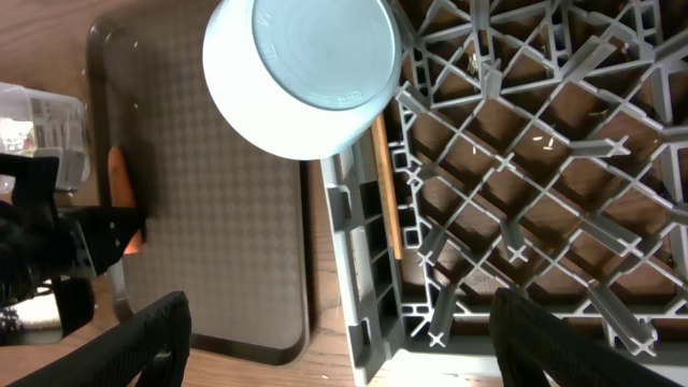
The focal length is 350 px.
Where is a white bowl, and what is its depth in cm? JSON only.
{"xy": [302, 55], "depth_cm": 17.6}
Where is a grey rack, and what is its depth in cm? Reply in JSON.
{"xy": [395, 320], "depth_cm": 30.3}
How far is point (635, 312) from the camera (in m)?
0.25
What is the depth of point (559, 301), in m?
0.27
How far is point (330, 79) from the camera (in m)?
0.18
